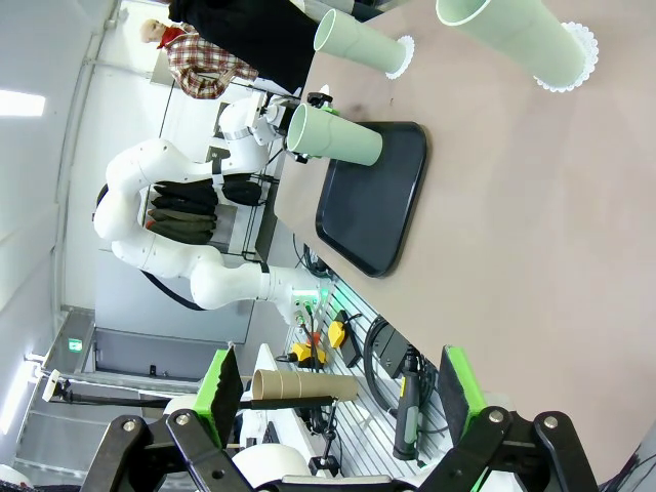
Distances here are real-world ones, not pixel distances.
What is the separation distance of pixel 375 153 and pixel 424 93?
14.5 cm

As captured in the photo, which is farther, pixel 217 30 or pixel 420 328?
pixel 217 30

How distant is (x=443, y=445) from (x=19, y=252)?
3440 millimetres

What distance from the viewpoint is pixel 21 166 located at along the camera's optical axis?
2245 mm

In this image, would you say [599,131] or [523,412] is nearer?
[599,131]

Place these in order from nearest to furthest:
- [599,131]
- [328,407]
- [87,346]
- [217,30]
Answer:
[599,131]
[328,407]
[217,30]
[87,346]

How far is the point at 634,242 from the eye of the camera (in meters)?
0.25

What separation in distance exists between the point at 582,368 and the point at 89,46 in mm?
4529

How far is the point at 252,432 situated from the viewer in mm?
1326

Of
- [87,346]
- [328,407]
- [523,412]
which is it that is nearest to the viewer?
[523,412]

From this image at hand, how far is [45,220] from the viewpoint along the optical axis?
297.6 cm

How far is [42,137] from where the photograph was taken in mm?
2544

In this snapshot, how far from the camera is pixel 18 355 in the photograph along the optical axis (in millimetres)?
2557

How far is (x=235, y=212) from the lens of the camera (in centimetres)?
454.2

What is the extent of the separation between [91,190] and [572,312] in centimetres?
461.0

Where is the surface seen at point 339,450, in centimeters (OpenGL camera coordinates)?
(3.1, -50.6, -88.4)

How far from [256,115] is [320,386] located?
0.63 m

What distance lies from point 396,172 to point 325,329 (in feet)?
1.93

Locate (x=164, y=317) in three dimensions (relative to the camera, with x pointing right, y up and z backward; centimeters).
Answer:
(-207.8, -76.0, -437.5)

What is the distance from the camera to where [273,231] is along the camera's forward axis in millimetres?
4293

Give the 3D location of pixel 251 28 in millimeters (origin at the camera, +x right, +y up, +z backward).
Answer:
(-382, 1148, -1588)

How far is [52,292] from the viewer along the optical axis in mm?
3535

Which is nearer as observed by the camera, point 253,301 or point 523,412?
point 523,412
